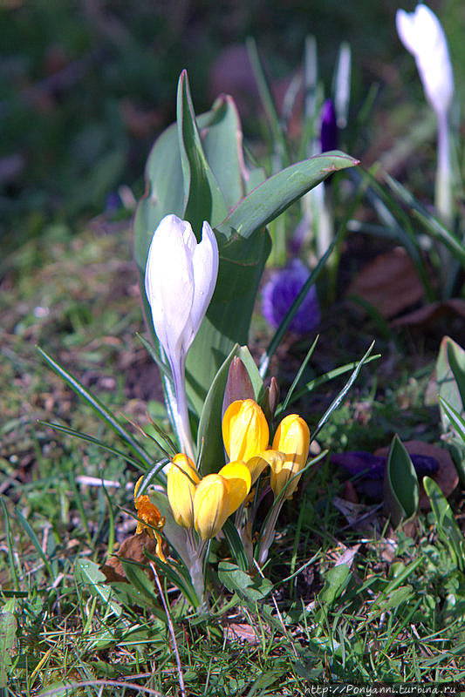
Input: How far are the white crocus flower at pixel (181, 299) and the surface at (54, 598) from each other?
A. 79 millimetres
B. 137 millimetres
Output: B. 137 millimetres
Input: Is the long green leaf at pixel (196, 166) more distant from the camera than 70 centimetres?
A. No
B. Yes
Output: A. No
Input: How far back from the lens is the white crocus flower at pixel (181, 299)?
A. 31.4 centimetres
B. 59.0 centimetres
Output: A. 31.4 centimetres
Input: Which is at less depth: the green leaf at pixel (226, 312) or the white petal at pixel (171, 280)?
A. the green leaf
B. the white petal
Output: B. the white petal
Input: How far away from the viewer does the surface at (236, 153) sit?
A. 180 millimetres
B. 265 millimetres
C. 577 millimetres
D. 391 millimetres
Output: D. 391 millimetres
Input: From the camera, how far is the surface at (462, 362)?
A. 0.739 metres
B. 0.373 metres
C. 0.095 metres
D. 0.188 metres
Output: B. 0.373 metres
